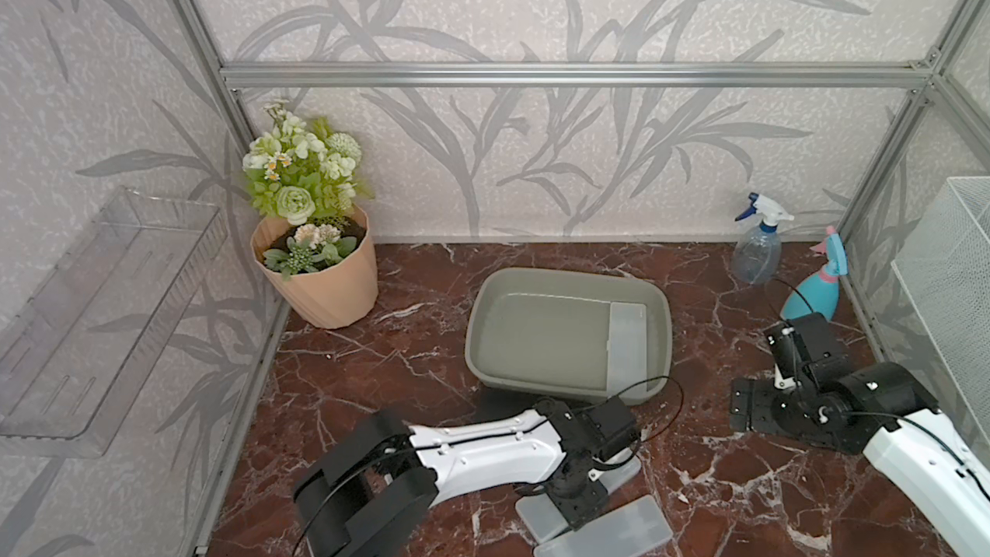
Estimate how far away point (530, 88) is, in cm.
100.8
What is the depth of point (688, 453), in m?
0.935
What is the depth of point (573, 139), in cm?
109.2
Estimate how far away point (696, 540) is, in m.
0.843
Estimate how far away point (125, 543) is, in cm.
77.4
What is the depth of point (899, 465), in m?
0.496
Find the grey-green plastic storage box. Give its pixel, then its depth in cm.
(542, 331), 111.4 cm
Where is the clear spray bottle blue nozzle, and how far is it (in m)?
(757, 255), 1.167 m
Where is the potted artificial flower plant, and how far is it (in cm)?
(318, 248), 95.8 cm
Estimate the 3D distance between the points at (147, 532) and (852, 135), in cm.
134.6
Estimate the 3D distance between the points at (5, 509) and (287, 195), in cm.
50.7
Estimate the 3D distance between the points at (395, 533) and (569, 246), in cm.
83.5
